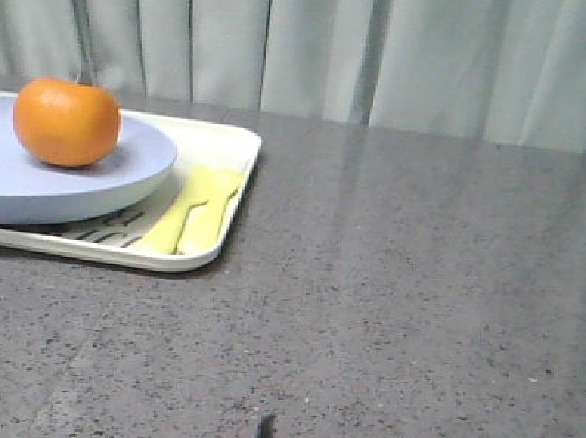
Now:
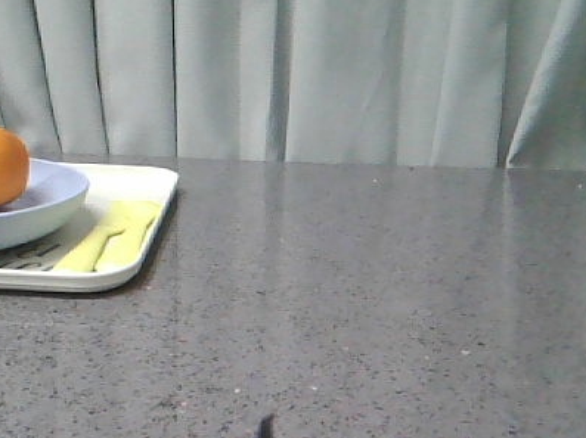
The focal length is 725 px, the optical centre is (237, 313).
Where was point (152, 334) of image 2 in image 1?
[228, 326]
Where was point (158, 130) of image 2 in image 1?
[244, 80]
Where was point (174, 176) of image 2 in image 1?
[258, 140]
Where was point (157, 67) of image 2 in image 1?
[250, 16]
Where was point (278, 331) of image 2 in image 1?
[348, 334]
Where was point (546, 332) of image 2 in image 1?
out of view
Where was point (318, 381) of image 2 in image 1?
[384, 397]
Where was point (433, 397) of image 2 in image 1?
[494, 428]
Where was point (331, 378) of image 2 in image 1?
[396, 395]
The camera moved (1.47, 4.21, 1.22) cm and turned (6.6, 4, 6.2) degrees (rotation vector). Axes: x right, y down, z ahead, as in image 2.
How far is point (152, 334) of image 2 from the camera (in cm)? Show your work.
In image 1: (228, 326)
Lens distortion: small
With the camera's turn undone = (228, 326) rotated by (-6.6, -4, -6.2) degrees = (183, 414)
Parallax in y = 414 − 334 = 80 px
Pixels from centre = 414 − 313 = 101 px
Depth = (focal length × move down − pixels from centre × move ahead) / parallax = (725 × 4.21 − 101 × 1.22) / 80 = (3052.25 − 123.22) / 80 = 2929.03 / 80 = 36.6 cm
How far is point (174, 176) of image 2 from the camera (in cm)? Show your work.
In image 1: (258, 140)
Lens distortion: small
With the camera's turn undone = (258, 140) rotated by (-6.6, -4, -6.2) degrees = (194, 227)
Parallax in y = 227 − 176 = 51 px
Pixels from centre = 227 − 313 = -86 px
Depth = (focal length × move down − pixels from centre × move ahead) / parallax = (725 × 4.21 − (-86) × 1.22) / 51 = (3052.25 − (-104.92)) / 51 = 3157.17 / 51 = 61.9 cm
